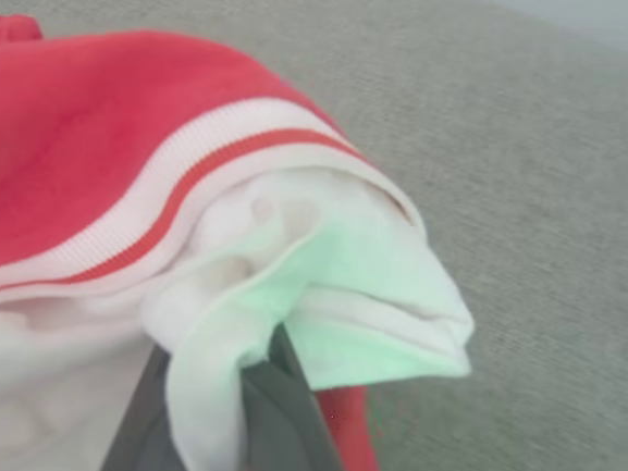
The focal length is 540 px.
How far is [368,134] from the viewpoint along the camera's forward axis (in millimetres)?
235

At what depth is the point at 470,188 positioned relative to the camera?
0.763 ft

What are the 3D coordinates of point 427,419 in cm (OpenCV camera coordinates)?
(3.5, 6.0, 18.9)

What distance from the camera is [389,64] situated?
0.259m

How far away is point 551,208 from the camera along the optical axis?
237mm

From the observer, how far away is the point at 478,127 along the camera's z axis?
9.82 inches

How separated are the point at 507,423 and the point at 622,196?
4.47 inches

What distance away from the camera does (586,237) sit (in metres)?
0.233

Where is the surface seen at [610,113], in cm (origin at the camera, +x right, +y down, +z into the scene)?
(13.3, -5.6, 27.1)

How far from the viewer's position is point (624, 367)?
212 millimetres

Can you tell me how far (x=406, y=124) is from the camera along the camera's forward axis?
243mm

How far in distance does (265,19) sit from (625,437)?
0.220 meters

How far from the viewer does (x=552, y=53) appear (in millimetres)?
284

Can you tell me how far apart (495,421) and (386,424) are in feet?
0.118

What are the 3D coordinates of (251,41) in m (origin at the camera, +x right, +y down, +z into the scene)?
(-0.029, -0.091, 0.248)

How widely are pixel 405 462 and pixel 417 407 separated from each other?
1.8 centimetres

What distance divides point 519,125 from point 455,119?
0.029 metres
